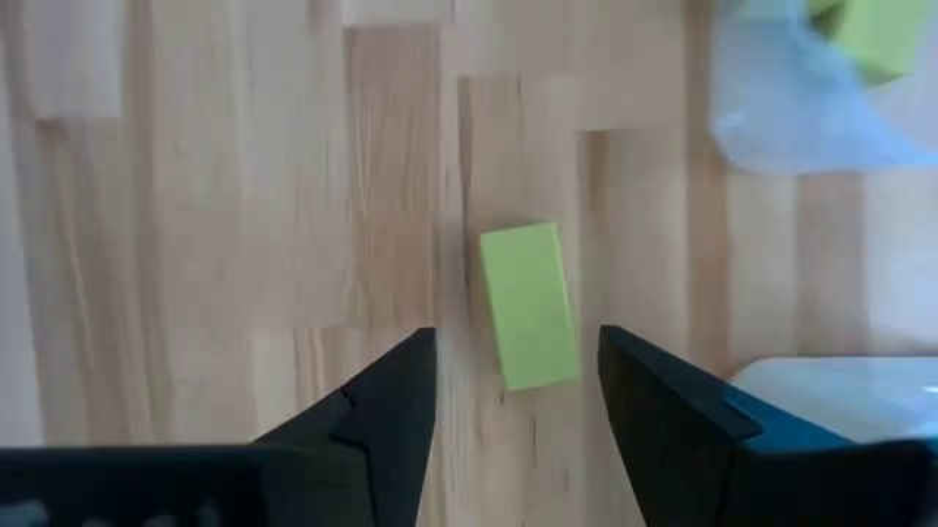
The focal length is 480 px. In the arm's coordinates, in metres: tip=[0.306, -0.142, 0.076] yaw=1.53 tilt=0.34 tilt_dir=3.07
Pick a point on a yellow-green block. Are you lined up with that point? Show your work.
Yellow-green block: pixel (529, 305)
Where the gripper would land: (504, 308)
Offset right in the image: about 0.009 m
Offset up in the image: about 0.001 m
Image right, in the arm's axes = (cos(yaw), sin(yaw)) = (cos(1.53), sin(1.53)) = (0.041, 0.999)
Image up, in the arm's axes = (-sin(yaw), cos(yaw)) = (-0.999, 0.041)
Move = offset right * image right + offset up * image up = 0.009 * (0.041, 0.999) + 0.001 * (-0.999, 0.041) = (-0.001, 0.009) m
New position = tip + move = (0.306, -0.142) + (-0.001, 0.009) = (0.305, -0.133) m
Length of the move = sqrt((-0.001)^2 + 0.009^2) = 0.009 m
Lined up (within 0.02 m)? 0.009 < 0.02, so yes
